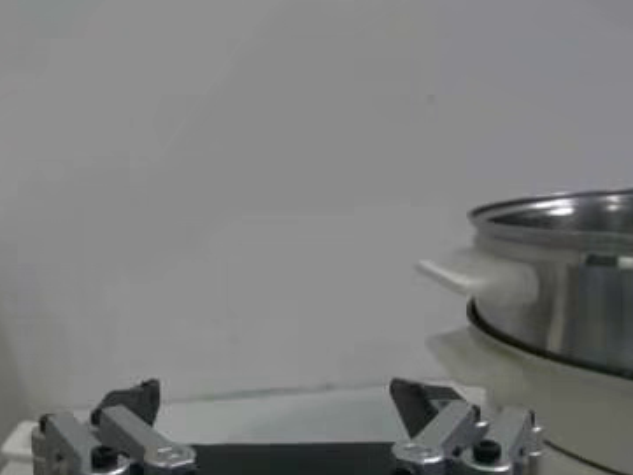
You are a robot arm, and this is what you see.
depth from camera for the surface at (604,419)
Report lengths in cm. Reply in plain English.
It's roughly 31.5 cm from the lens.

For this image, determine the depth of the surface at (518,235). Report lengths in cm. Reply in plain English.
About 34.1 cm from the camera.

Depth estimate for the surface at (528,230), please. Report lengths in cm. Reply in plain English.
Approximately 33.3 cm.

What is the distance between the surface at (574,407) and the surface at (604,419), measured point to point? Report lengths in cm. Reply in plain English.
Around 1.5 cm.

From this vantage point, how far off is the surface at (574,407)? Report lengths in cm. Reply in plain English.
I'd estimate 32.5 cm.

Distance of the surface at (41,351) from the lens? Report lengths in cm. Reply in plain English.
62.9 cm, roughly.

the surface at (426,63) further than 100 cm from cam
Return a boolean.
False

